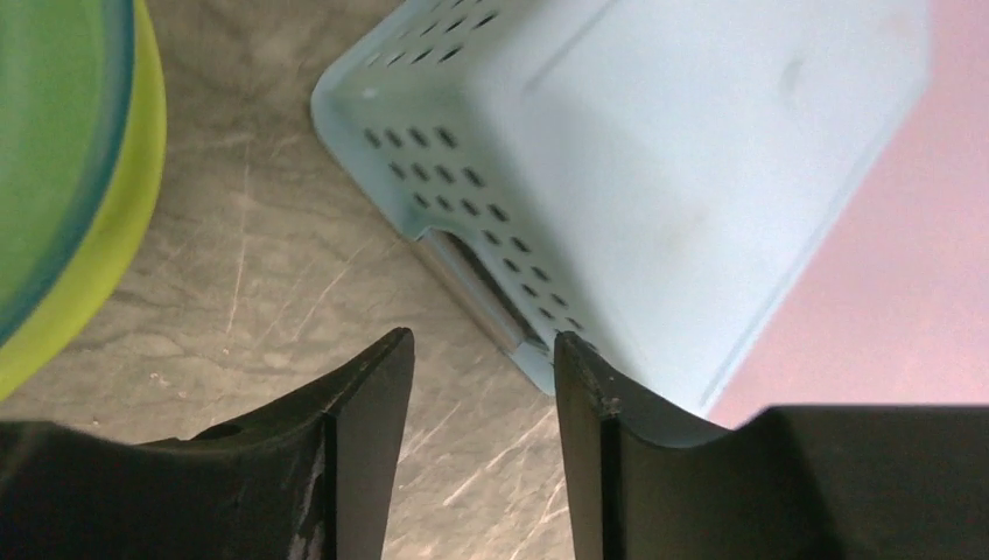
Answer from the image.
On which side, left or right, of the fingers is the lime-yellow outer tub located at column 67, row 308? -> left
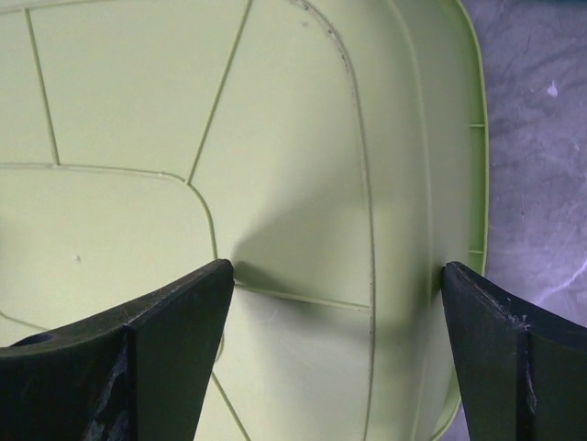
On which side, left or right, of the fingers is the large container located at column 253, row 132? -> left
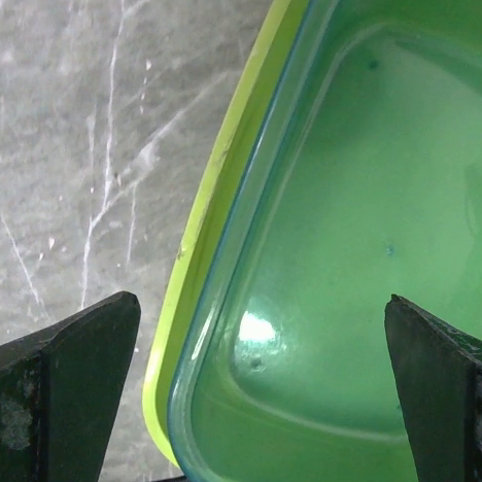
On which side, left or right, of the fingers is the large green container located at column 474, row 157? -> right
